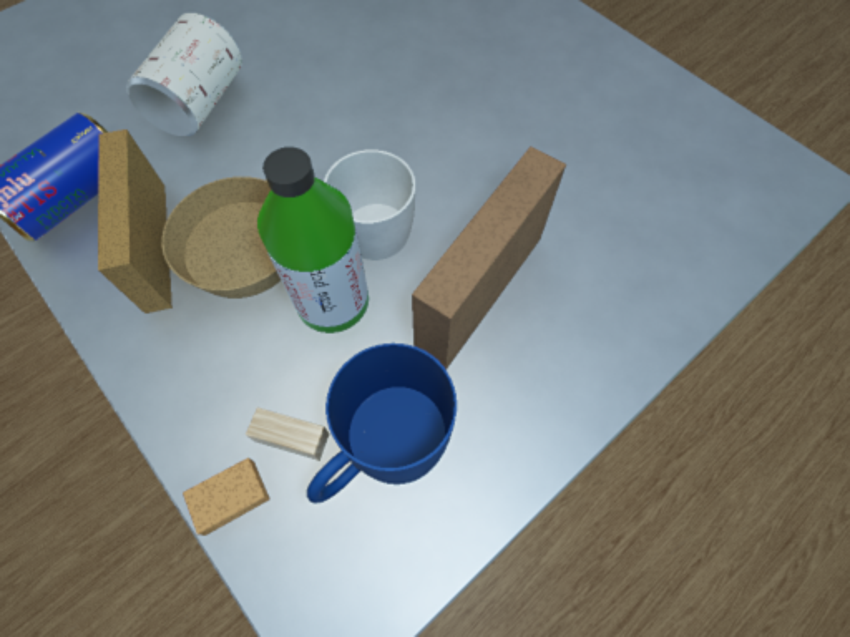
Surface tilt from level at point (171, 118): 90°
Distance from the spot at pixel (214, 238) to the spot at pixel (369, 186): 15.7 centimeters
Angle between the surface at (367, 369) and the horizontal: 88°
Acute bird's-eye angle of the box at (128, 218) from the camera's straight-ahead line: 14°
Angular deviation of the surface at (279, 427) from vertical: 90°
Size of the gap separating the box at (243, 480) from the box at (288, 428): 1.4 centimeters
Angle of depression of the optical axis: 64°
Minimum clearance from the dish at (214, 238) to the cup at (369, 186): 2.9 centimeters
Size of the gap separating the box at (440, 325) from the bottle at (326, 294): 5.8 centimeters
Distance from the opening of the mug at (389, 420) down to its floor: 8.3 centimeters
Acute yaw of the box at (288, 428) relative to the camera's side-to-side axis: 16°
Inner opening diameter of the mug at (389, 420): 8.5 centimeters
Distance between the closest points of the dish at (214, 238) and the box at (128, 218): 0.7 centimeters
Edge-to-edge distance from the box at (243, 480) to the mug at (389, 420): 4.5 centimeters
